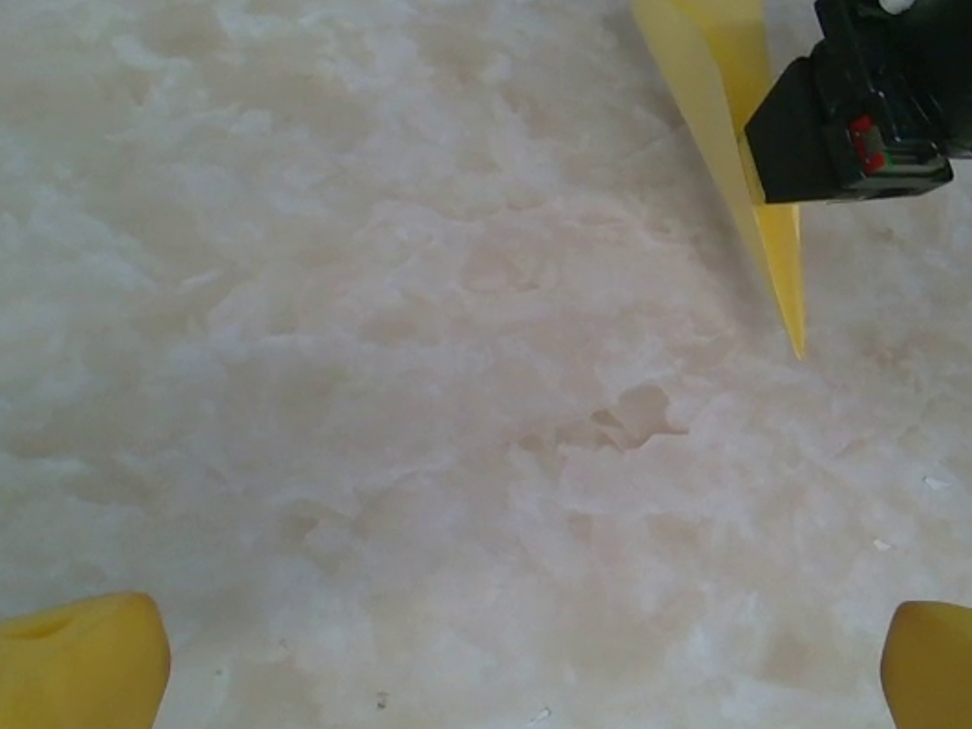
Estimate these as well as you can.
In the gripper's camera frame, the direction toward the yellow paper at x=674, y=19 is up.
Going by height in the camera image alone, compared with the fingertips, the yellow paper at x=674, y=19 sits higher.
